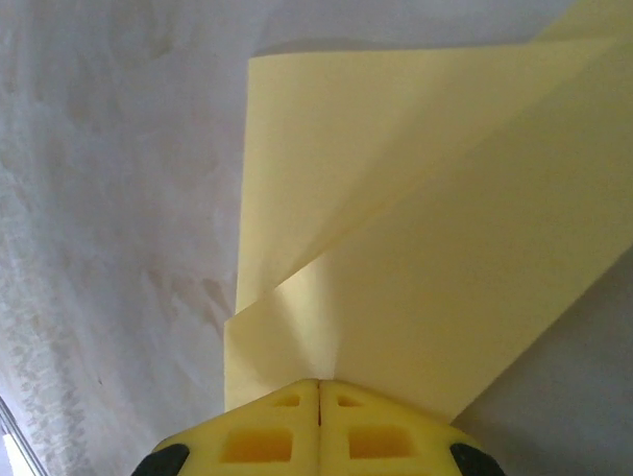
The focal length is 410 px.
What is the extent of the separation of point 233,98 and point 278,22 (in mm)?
22

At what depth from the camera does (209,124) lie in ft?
0.350

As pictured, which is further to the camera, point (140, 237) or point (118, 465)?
point (118, 465)

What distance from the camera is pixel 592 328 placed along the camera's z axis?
0.189 feet

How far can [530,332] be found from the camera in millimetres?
62

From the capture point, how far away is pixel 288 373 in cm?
9.7

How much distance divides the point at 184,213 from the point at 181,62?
0.139ft

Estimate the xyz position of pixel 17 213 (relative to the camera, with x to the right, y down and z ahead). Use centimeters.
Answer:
(-19.1, -1.6, 25.9)

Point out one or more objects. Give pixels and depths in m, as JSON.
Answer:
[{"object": "paper", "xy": [431, 231], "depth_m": 0.068}]

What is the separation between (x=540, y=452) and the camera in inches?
2.61

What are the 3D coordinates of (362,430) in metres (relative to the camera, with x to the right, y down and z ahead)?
(0.008, 0.033, 0.070)

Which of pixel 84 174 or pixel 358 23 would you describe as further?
pixel 84 174

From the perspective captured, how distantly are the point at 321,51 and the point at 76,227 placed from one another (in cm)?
16.2

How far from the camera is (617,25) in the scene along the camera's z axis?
4.9cm

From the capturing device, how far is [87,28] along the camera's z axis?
141 mm

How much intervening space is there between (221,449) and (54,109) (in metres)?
0.174

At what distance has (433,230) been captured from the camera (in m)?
0.067

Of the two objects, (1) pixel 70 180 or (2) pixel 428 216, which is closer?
(2) pixel 428 216
